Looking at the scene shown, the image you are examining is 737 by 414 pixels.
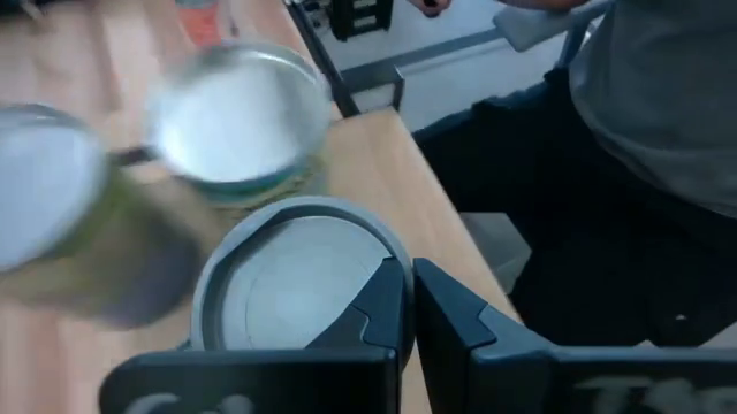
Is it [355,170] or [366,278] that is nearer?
[366,278]

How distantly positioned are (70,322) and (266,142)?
1.082 feet

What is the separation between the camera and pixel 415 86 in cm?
131.8

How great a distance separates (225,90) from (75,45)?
482 mm

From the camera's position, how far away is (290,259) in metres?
0.116

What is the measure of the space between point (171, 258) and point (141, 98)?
34.7cm

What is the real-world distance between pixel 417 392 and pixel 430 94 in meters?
1.240

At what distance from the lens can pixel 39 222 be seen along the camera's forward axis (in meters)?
0.120

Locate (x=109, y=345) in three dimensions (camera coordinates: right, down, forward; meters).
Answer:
(-0.231, 0.119, 0.325)

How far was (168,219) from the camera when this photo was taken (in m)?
0.181

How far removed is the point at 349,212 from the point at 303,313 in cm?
3.4

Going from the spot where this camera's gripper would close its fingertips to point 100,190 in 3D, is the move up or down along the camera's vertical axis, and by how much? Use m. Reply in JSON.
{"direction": "up", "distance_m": 0.026}

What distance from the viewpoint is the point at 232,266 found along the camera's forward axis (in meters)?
0.117

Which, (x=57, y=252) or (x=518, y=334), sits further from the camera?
(x=57, y=252)

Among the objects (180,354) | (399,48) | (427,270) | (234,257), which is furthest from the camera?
(399,48)

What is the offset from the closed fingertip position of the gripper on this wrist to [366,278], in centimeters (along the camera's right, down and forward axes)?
(-1.2, 0.1, 0.2)

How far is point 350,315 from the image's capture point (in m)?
0.070

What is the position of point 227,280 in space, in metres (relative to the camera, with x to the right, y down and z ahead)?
(-0.045, 0.022, 0.116)

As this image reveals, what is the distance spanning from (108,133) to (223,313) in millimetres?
408

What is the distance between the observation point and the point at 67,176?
0.416 ft

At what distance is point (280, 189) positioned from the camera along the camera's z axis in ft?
0.465

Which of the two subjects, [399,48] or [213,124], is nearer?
[213,124]

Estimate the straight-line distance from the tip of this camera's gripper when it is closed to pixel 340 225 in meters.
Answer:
0.026

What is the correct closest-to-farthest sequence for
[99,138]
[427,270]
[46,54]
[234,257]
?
[427,270]
[234,257]
[99,138]
[46,54]

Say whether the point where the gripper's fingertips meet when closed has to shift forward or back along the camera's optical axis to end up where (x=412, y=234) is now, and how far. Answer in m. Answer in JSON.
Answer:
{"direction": "forward", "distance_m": 0.112}

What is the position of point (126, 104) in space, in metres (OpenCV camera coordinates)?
(-0.288, -0.125, 0.432)

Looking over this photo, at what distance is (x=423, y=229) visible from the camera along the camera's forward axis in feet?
0.731
